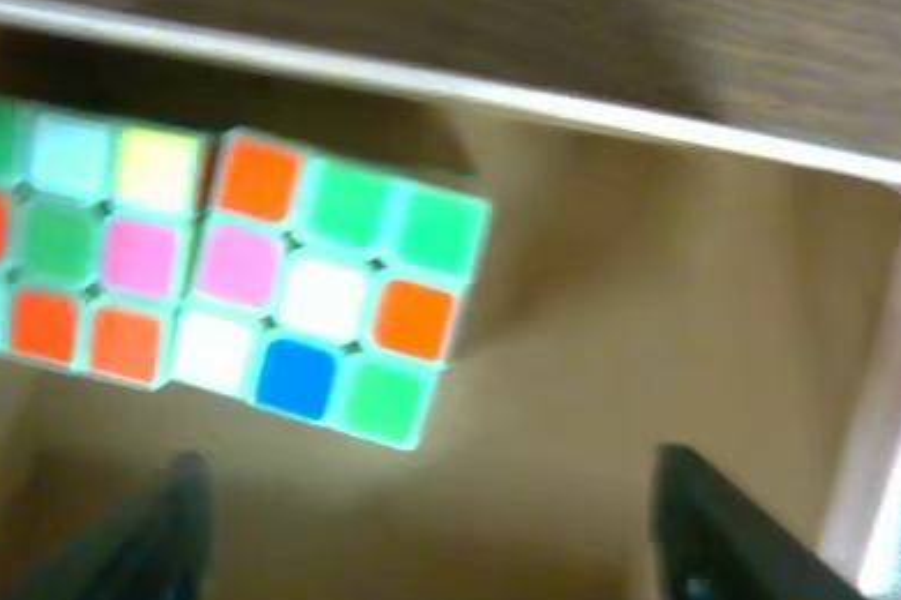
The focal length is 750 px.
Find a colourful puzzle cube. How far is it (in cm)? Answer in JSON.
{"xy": [72, 185], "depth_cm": 15.7}
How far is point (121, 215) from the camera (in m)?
0.157
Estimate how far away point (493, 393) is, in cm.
21.4
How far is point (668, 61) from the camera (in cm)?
20.0
